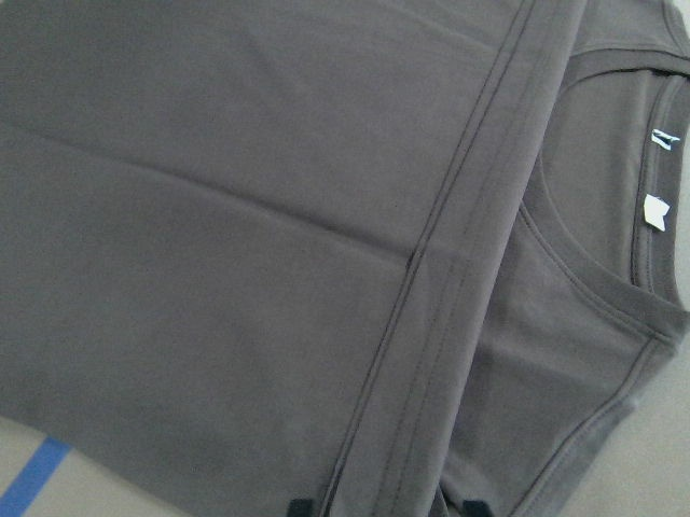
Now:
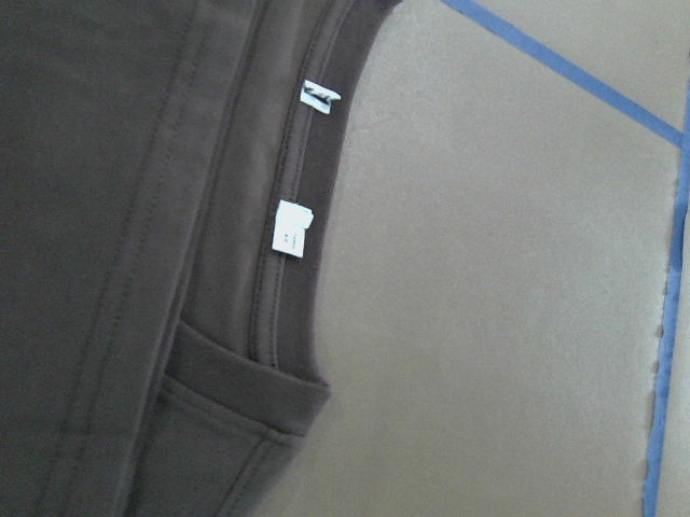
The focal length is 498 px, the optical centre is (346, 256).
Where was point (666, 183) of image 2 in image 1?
out of view
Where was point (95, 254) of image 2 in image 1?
[541, 207]
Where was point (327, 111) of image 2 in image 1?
[669, 148]
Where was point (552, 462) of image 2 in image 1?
out of view
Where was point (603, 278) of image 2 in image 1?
out of view
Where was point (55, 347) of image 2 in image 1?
[522, 252]
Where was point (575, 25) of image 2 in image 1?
out of view
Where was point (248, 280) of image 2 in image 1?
[629, 239]
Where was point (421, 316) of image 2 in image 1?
out of view
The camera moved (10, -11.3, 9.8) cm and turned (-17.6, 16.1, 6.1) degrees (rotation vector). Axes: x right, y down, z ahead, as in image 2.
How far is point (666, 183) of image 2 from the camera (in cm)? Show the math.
In image 1: out of view, so can't triangulate
Estimated depth ≈ 27.2 cm
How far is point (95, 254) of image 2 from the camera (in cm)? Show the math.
In image 1: (541, 207)
Lens distortion: small
Without the rotation = (541, 207) rotated by (17.6, -16.1, -6.1) degrees = (386, 37)
Parallax in x = 386 − 95 = 291 px
Pixels from centre = 386 − 346 = 40 px
Depth = (focal length × move right − pixels from centre × move ahead) ÷ parallax = (498 × 10 − 40 × 9.8) ÷ 291 = (4980 − 392) ÷ 291 = 4588 ÷ 291 = 15.8 cm
